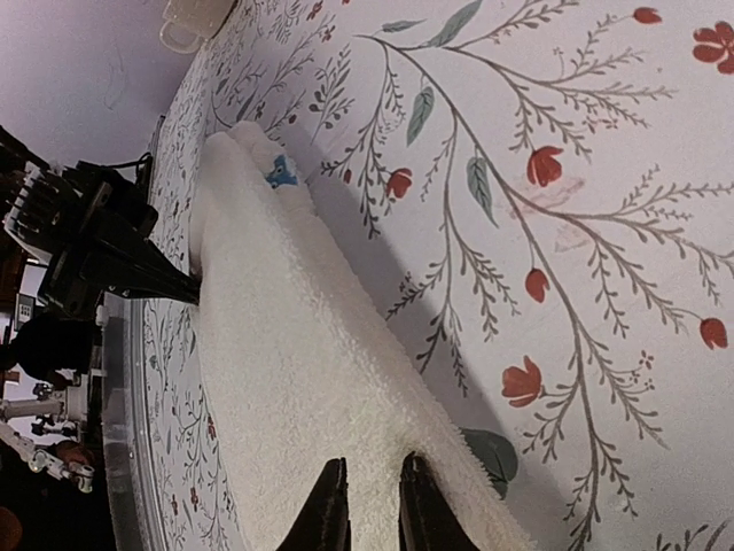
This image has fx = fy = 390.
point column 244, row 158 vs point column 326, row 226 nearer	Point column 326, row 226.
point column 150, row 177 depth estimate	0.577 meters.
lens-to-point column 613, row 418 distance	0.070 meters.
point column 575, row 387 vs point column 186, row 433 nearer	Point column 575, row 387.
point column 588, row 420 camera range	0.074 meters.
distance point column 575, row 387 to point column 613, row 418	0.012 meters.
